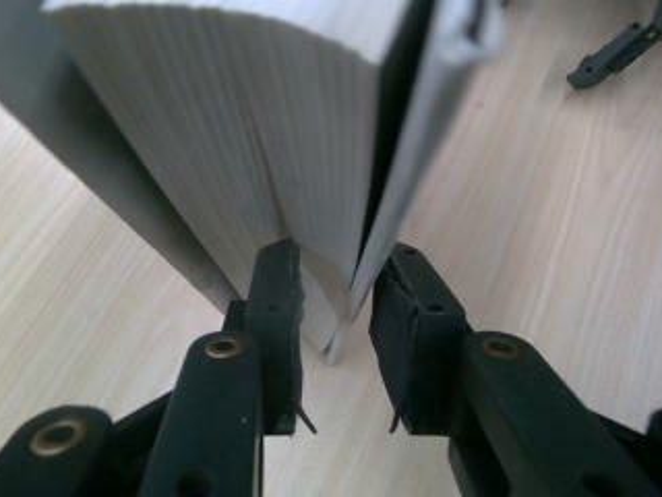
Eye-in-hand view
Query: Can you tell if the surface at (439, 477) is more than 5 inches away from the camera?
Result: Yes.
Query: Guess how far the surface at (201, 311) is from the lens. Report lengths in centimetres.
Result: 24 centimetres.
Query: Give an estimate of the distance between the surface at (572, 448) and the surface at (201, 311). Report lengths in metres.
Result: 0.21 metres.
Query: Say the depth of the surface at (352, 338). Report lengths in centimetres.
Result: 24 centimetres.
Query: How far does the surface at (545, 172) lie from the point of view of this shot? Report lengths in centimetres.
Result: 26 centimetres.
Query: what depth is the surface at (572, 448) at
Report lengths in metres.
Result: 0.05 metres.
